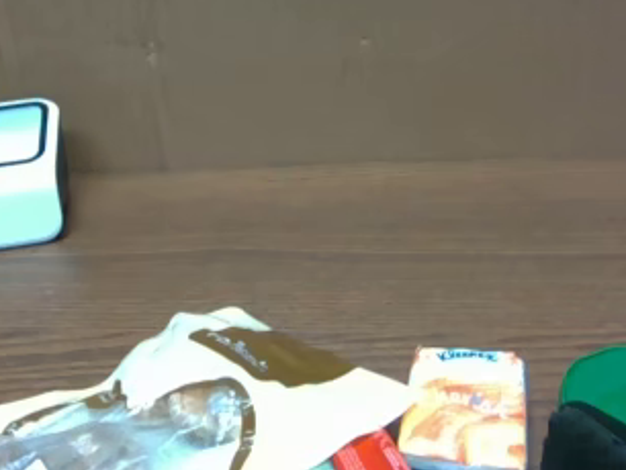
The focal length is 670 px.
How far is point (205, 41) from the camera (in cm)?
59.7
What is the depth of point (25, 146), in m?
0.550
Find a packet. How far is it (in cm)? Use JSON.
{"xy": [465, 419], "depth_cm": 29.5}
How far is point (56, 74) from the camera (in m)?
0.633
